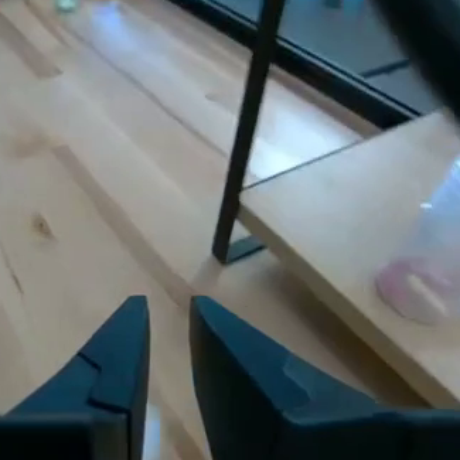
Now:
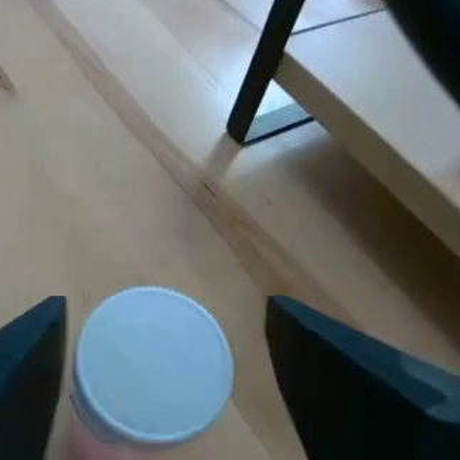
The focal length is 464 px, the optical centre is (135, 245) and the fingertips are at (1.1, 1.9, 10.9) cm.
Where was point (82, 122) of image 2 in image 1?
[102, 256]
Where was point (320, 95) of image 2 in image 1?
[263, 230]
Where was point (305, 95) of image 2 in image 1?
[255, 230]
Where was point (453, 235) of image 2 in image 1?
[366, 335]
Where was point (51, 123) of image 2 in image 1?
[79, 259]
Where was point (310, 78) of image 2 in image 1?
[256, 218]
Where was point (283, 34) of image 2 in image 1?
[237, 189]
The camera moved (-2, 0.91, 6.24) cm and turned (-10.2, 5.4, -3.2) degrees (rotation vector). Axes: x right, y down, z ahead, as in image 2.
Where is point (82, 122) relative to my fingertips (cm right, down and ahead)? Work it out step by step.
Same point in image 1: (102, 256)
Lens distortion: small
Corrected for the turn = (102, 256) rotated by (10.2, -5.4, 3.2) degrees = (59, 169)
Disparity in y = 169 - 122 = 47 px
Pixels from centre = 169 - 245 = -76 px
Depth = (focal length * move down - pixels from centre * move ahead) / disparity = (464 * 0.91 - (-76) * 6.24) / 47 = (422.24 - (-474.24)) / 47 = 896.48 / 47 = 19.1 cm
Right of the camera = (x - centre x) * depth / focal length = (82 - 135) * 19.1 / 464 = -2.2 cm
Down from the camera = (y - centre y) * depth / focal length = (122 - 245) * 19.1 / 464 = -5.1 cm
From the fingertips = (right, down, depth) - fingertips = (-2.2, -5.1, 19.1) - (1.1, 1.9, 10.9) = (-3.3, -7.0, 8.2) cm
Is that point where the fingertips would close? no
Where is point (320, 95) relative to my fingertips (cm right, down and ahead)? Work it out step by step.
Same point in image 1: (263, 230)
Lens distortion: small
Corrected for the turn = (263, 230) rotated by (10.2, -5.4, 3.2) degrees = (222, 153)
Disparity in x = 222 - 320 = -98 px
Pixels from centre = 222 - 135 = 87 px
Depth = (focal length * move right - pixels from centre * move ahead) / disparity = (464 * (-2) - 87 * 6.24) / (-98) = (-928 - 542.88) / (-98) = -1470.88 / (-98) = 15.0 cm
Right of the camera = (x - centre x) * depth / focal length = (320 - 135) * 15.0 / 464 = 6.0 cm
Down from the camera = (y - centre y) * depth / focal length = (95 - 245) * 15.0 / 464 = -4.8 cm
From the fingertips = (right, down, depth) - fingertips = (6.0, -4.8, 15.0) - (1.1, 1.9, 10.9) = (4.9, -6.7, 4.1) cm
Is that point where the fingertips would close? no
